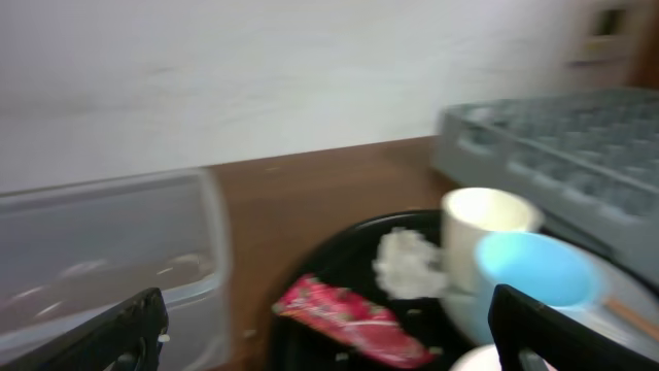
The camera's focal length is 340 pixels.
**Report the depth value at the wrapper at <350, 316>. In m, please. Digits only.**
0.291

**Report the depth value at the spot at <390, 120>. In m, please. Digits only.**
0.688

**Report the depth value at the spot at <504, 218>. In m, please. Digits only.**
0.314

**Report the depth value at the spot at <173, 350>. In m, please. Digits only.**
0.231

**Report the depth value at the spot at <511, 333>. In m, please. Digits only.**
0.085

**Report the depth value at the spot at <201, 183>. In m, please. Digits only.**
0.348

